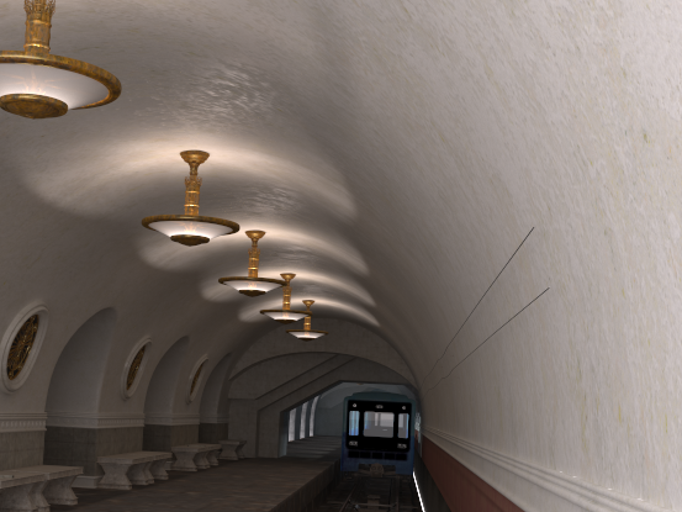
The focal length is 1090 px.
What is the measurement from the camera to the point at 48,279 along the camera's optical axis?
1324 cm

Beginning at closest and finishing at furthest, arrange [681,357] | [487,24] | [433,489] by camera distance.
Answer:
[681,357]
[487,24]
[433,489]

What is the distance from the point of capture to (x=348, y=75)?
21.5 feet

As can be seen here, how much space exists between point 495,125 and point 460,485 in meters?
7.99

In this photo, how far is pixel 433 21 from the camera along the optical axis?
14.3 feet

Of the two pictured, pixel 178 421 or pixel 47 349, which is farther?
pixel 178 421

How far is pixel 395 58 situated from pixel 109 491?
13.0m

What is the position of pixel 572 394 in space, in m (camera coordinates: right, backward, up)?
(0.89, -4.27, -0.53)

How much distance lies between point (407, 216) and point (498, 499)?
2.53 metres

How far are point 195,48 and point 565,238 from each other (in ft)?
15.0

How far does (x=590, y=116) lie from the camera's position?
3.05 metres

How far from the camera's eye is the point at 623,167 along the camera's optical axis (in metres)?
2.88

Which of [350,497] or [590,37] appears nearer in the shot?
[590,37]

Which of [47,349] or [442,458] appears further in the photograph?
[442,458]

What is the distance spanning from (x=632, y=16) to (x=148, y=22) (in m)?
5.46

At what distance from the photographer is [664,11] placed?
2.25m

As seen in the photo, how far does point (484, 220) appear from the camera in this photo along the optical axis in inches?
226

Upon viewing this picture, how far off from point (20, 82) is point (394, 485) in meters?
32.5

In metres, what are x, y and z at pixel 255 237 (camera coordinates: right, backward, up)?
(-1.24, -15.93, 0.27)

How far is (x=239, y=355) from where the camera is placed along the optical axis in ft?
97.7

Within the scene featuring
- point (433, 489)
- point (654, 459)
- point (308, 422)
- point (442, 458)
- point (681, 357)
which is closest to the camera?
point (681, 357)

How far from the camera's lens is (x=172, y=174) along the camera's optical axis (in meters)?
12.1

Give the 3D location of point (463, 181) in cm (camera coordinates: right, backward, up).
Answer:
(63, -578, 38)
